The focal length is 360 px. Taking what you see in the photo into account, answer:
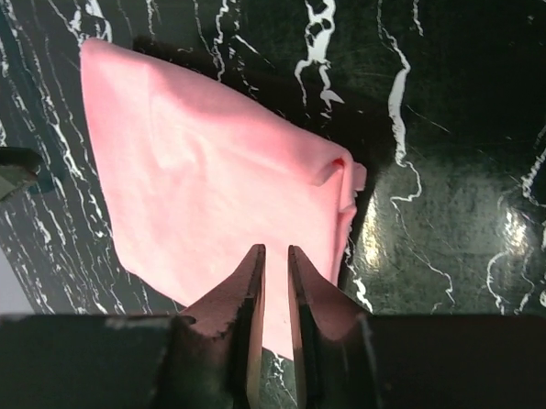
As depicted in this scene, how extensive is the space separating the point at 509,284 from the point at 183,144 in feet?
0.67

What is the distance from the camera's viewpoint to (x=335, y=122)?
0.20 metres

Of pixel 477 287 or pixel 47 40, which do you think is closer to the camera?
pixel 477 287

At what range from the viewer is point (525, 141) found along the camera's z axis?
154 millimetres

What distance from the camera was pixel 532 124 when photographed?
0.15m

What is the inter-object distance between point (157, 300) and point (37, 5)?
1.008ft

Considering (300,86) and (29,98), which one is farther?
(29,98)

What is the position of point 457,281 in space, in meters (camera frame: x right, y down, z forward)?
(0.103, 0.043, 0.197)

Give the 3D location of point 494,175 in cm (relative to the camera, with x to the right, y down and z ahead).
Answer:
(10.4, -1.4, 16.6)

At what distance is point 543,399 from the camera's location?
29mm

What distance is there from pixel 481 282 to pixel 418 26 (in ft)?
0.44

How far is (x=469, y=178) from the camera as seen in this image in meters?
0.17

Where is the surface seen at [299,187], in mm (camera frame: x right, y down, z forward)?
(15, -9, 198)

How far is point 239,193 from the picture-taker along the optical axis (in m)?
0.23

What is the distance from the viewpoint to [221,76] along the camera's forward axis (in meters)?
0.23

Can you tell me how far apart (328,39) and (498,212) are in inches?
4.79

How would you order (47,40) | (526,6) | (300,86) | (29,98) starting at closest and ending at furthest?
(526,6)
(300,86)
(47,40)
(29,98)

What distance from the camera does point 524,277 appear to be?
0.18 m

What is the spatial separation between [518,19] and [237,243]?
191 millimetres

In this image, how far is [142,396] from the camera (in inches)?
1.20

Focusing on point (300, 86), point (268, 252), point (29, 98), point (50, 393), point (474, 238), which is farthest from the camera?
point (29, 98)

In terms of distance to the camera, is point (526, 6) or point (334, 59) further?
point (334, 59)

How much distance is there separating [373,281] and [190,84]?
0.17 meters
